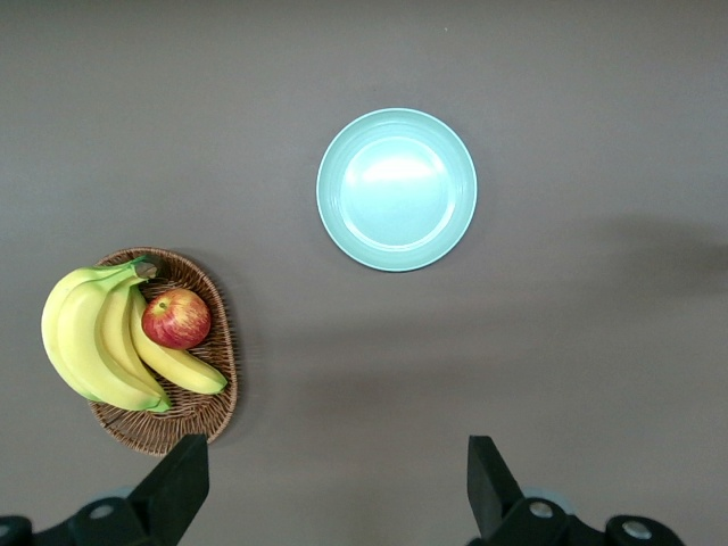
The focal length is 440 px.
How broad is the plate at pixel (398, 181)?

about 20 cm

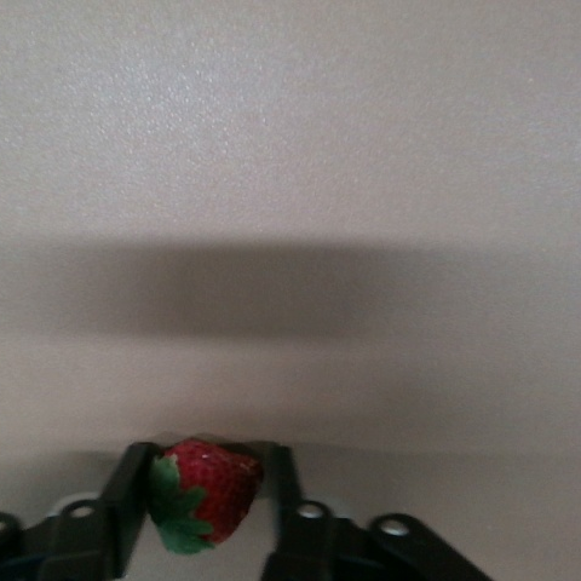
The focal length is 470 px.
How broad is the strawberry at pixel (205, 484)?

about 3 cm

